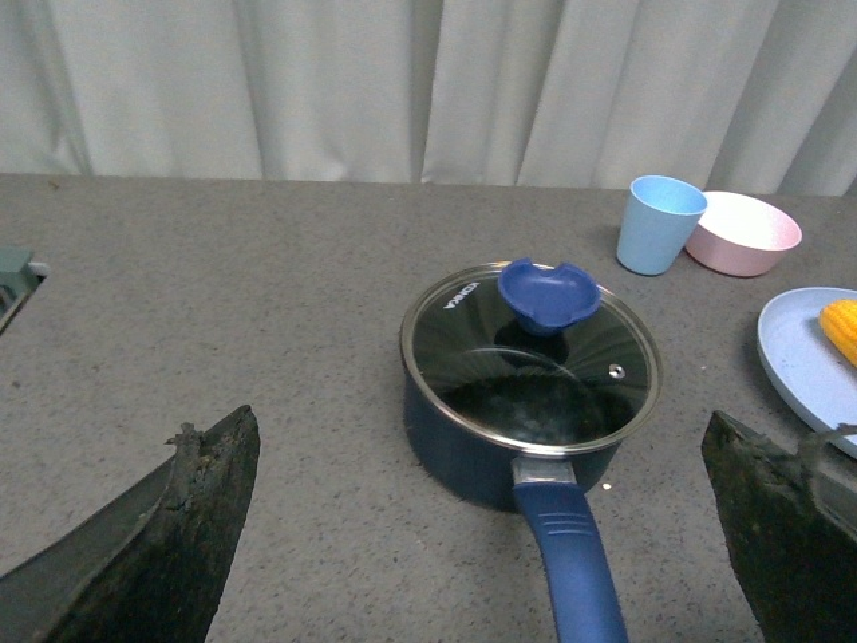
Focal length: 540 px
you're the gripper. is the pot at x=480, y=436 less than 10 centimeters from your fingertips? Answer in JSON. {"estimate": false}
